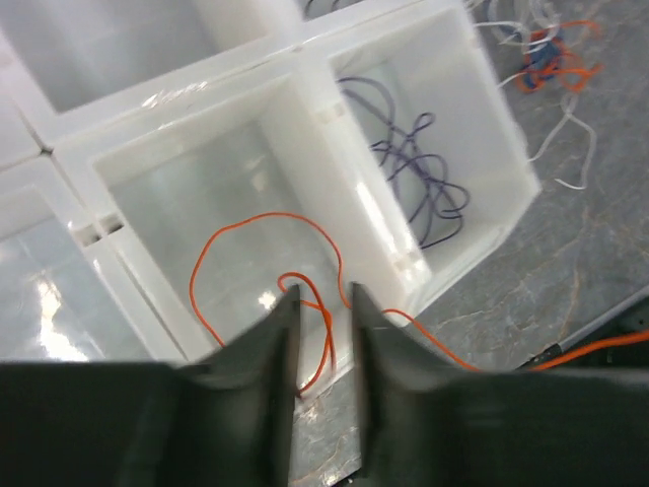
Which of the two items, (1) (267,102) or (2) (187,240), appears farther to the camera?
(2) (187,240)

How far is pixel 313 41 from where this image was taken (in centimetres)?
19.9

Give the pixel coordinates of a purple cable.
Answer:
(410, 158)

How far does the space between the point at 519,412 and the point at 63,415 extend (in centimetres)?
3.6

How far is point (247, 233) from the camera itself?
25.9cm

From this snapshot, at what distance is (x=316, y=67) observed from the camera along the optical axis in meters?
0.20

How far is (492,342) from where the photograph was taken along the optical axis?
0.35m

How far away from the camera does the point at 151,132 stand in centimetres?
16.7

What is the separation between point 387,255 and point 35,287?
0.19m

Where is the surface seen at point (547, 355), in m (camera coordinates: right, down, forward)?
(0.211, 0.108, 0.385)

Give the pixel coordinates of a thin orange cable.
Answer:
(266, 215)

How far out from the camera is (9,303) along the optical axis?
0.21 metres

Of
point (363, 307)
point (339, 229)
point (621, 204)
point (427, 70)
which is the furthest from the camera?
point (621, 204)

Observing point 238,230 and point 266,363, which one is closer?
point 266,363

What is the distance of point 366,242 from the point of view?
22.0 centimetres

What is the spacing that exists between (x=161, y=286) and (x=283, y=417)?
0.301 ft

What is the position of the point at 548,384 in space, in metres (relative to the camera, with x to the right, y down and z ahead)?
(0.018, 0.012, 0.033)

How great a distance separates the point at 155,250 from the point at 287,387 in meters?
0.16

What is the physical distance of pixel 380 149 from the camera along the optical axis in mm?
298
